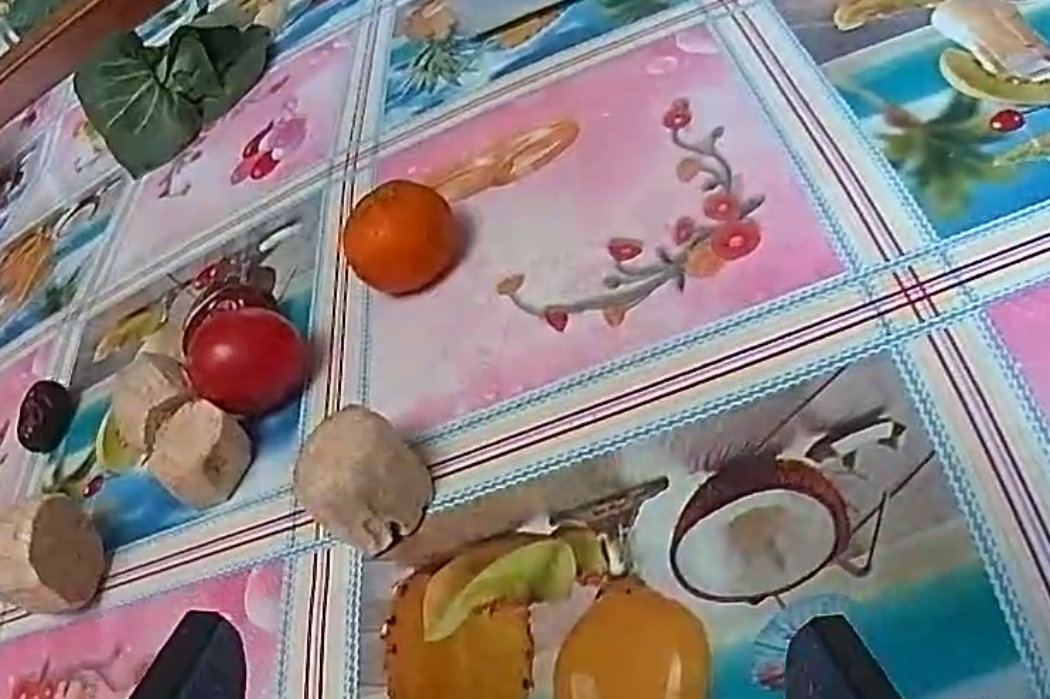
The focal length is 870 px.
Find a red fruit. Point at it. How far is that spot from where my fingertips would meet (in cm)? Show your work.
Where the fingertips would meet: pixel (519, 630), depth ≈ 12.9 cm
Red fruit: pixel (245, 355), depth ≈ 22.6 cm
Forward = object depth - fingertip depth = 22.6 - 12.9 = 9.7 cm
Right of the fingertips ≈ -7.3 cm
Down from the fingertips ≈ -4.6 cm
Total distance = sqrt(forward^2 + right^2 + down^2) = sqrt(9.7^2 + (-7.3)^2 + (-4.6)^2) = 13.0 cm
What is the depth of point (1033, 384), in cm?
14.4
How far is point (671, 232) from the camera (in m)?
0.21
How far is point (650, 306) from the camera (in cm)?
20.2
